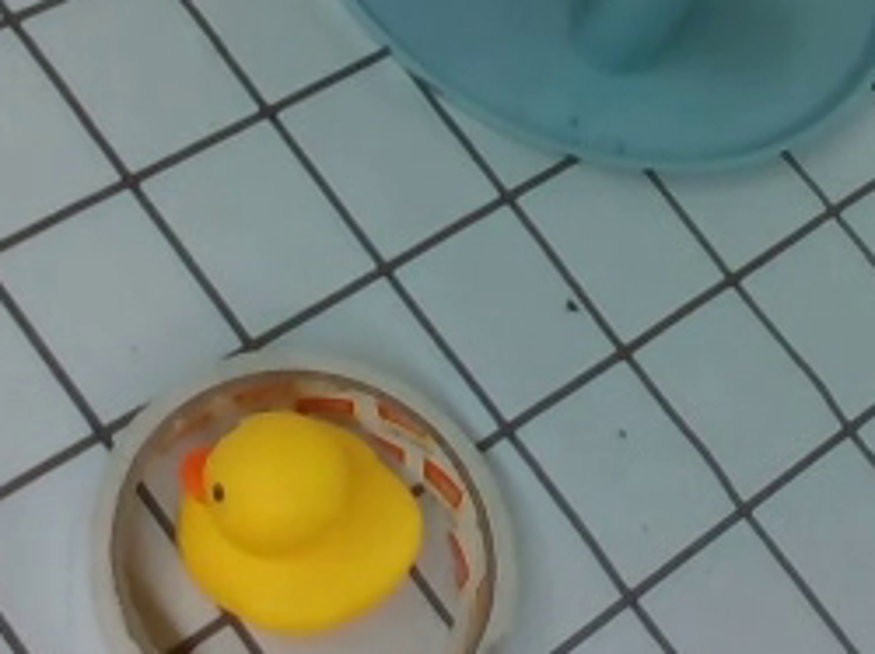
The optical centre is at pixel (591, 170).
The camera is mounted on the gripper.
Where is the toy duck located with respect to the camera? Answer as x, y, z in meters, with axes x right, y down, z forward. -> (-0.060, 0.073, 0.428)
